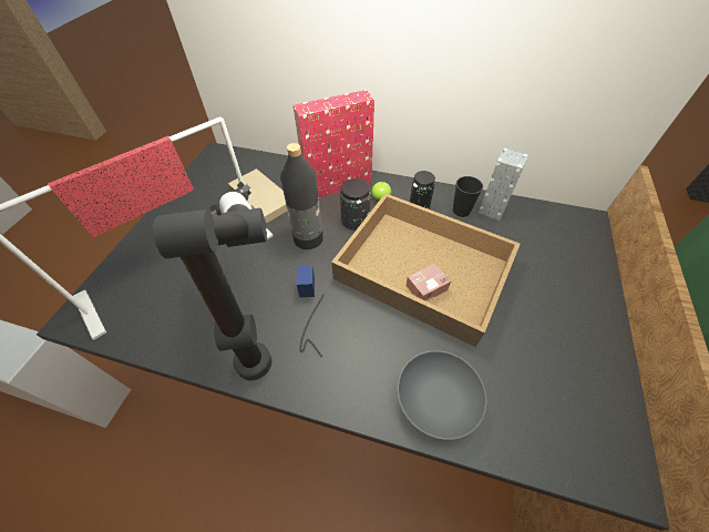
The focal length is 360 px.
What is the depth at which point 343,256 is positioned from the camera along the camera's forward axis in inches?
37.52

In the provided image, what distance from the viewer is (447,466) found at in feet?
4.687

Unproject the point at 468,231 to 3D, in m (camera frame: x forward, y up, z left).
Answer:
(1.001, 0.097, -0.315)

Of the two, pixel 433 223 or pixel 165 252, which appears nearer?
pixel 165 252

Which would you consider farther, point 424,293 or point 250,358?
point 424,293

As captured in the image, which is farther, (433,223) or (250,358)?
(433,223)

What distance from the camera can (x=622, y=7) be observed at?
2.598 feet

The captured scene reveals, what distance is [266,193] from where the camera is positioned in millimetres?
1148

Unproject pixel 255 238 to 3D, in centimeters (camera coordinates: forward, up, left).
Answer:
(62.6, 4.7, 17.2)

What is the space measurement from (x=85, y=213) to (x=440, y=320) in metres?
0.806

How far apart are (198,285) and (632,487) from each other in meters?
0.868

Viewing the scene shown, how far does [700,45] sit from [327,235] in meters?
0.981

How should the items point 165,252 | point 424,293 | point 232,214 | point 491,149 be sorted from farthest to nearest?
point 491,149
point 424,293
point 232,214
point 165,252

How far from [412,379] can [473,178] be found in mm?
623

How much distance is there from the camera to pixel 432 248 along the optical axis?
3.407ft

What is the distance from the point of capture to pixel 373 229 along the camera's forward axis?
1.085 metres

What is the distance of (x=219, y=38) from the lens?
43.31 inches

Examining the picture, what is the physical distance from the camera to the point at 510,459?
71.2cm

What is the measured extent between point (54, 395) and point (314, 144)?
1.243 meters

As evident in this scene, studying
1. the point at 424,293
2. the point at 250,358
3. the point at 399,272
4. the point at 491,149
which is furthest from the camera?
the point at 491,149

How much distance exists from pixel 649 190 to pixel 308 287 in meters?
0.923

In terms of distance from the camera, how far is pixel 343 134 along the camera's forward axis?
1.033m

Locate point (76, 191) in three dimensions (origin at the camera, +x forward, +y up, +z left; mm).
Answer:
(716, 148, 551)
